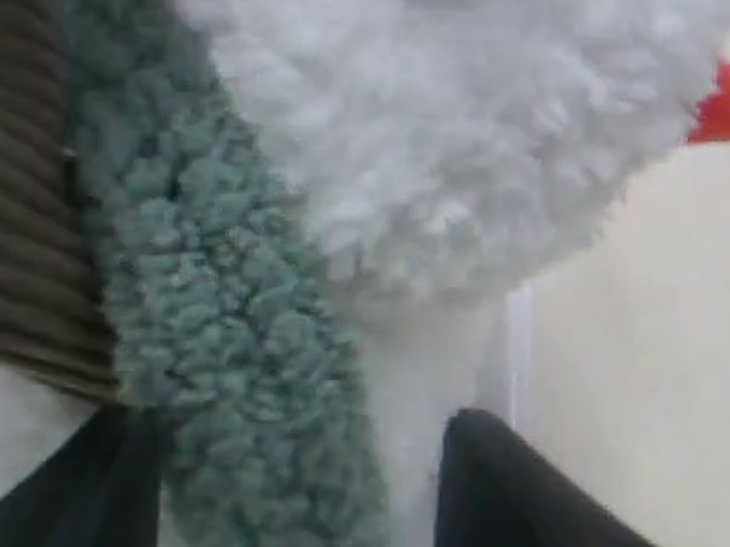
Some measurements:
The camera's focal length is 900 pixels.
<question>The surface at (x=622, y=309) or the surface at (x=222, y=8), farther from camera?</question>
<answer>the surface at (x=622, y=309)</answer>
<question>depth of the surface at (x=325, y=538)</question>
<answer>around 4.8 inches</answer>
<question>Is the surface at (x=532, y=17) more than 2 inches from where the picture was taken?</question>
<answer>yes</answer>
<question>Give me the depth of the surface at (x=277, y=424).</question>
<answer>around 4.6 inches</answer>
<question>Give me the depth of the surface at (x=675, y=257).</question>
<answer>around 11.7 inches</answer>
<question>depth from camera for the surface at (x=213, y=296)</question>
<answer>around 4.5 inches</answer>
